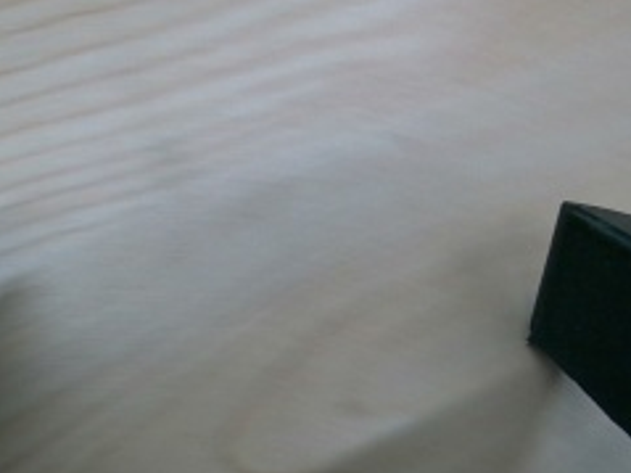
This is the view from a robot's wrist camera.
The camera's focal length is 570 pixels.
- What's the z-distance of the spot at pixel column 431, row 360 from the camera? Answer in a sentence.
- The spot at pixel column 431, row 360 sits 9.7 cm from the camera.
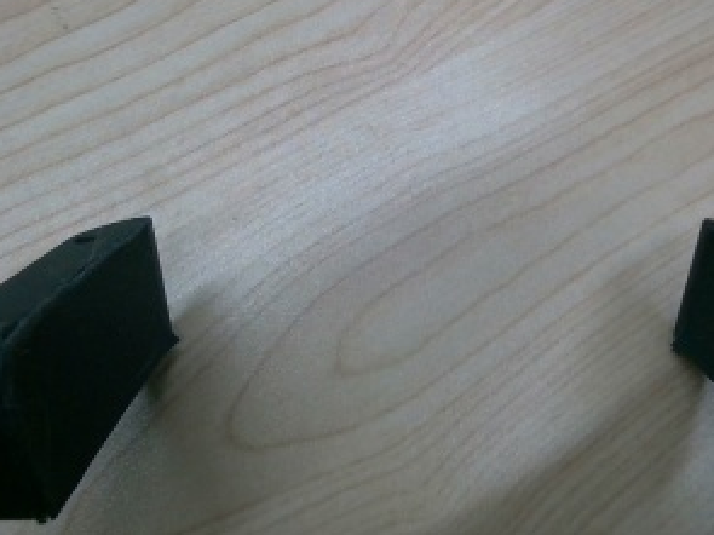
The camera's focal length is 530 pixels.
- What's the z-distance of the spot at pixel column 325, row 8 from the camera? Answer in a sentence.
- The spot at pixel column 325, row 8 sits 12.2 cm from the camera.
